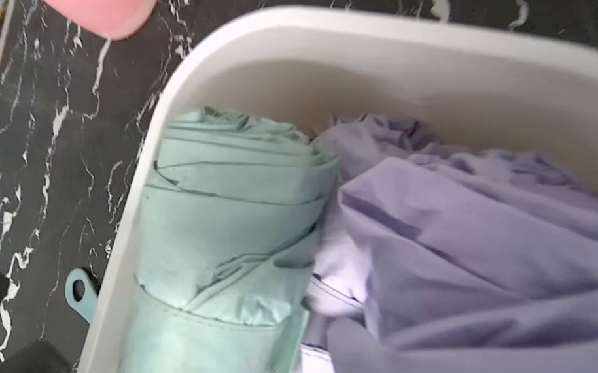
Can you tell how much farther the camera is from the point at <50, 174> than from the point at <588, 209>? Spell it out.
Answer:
Nine inches
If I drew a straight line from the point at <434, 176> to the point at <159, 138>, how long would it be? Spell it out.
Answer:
Four inches
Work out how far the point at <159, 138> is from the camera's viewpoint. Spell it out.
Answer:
Six inches
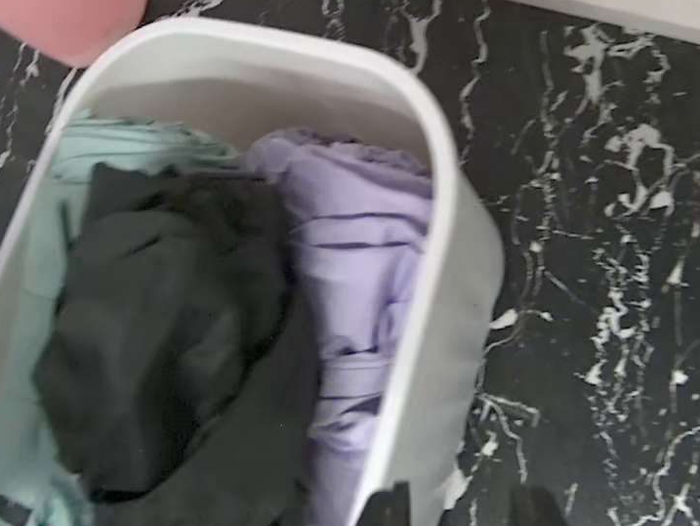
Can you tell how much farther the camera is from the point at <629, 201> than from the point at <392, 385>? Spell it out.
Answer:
Four inches
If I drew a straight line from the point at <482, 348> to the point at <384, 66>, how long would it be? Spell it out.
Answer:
Six inches
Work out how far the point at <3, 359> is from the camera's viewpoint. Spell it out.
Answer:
Ten inches
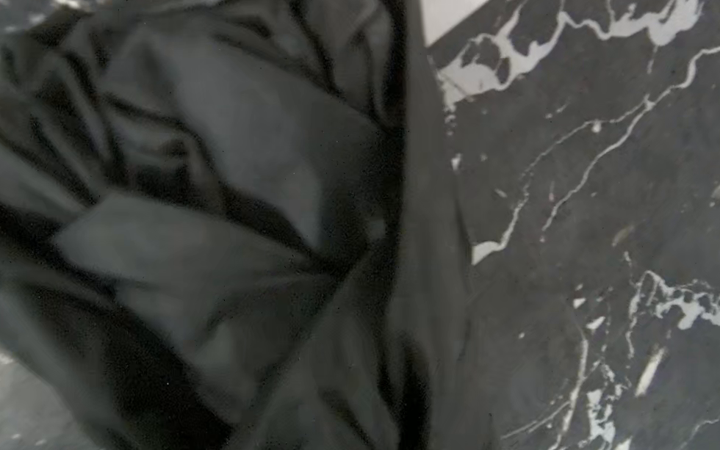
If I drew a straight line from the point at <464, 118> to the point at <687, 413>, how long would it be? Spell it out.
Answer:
Six inches
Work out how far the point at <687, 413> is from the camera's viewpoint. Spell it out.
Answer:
Eight inches
